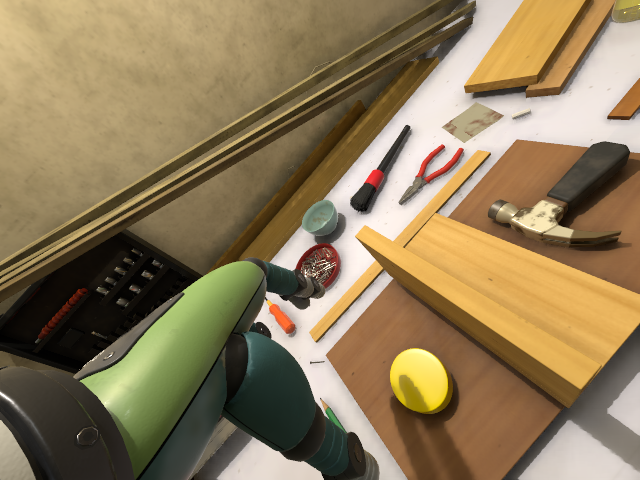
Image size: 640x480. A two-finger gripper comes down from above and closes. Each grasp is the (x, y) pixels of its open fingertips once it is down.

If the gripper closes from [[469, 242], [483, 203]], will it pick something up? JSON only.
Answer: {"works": false, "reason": "misses"}

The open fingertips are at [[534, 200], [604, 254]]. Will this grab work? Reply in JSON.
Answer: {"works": true}

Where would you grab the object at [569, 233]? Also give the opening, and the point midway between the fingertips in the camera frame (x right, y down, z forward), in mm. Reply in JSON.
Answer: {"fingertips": [[547, 189], [630, 242]], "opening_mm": 90, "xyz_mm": [273, -28, 265]}

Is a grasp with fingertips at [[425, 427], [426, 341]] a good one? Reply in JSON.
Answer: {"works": false, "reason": "blocked"}

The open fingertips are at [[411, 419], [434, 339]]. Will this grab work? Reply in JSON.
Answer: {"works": false, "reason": "blocked"}

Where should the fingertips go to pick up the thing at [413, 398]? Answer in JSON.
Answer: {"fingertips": [[418, 344], [426, 423]]}

